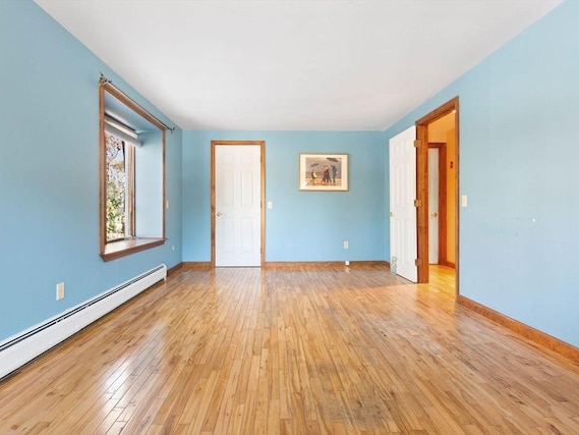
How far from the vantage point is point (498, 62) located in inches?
96.7

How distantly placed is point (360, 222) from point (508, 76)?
2.90m

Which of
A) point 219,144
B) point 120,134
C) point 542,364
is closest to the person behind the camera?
point 542,364

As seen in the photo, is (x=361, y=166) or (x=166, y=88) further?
(x=361, y=166)

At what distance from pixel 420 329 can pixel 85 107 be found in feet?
10.8

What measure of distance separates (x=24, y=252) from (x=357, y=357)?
7.29 ft

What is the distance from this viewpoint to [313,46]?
234 cm

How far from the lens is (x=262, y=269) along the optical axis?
471 cm

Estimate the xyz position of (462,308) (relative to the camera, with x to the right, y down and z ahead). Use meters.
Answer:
(1.69, 0.89, 2.83)

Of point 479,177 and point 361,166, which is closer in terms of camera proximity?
point 479,177

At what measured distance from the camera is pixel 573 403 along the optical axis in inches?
55.9

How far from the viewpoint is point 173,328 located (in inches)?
90.3

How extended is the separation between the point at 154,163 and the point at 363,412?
152 inches

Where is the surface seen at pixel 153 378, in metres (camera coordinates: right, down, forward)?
(-0.77, 0.91, 1.60)

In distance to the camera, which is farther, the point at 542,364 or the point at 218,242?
the point at 218,242

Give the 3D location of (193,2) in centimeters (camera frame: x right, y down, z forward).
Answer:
(-61, -138, 183)

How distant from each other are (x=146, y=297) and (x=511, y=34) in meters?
4.10

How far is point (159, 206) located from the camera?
4023 millimetres

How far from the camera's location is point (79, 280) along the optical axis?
2.26 meters

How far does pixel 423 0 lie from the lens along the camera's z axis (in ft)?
6.06

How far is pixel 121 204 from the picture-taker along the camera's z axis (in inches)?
151

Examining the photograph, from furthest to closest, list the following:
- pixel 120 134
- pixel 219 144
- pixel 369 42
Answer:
pixel 219 144 > pixel 120 134 > pixel 369 42

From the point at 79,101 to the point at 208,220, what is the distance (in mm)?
2744
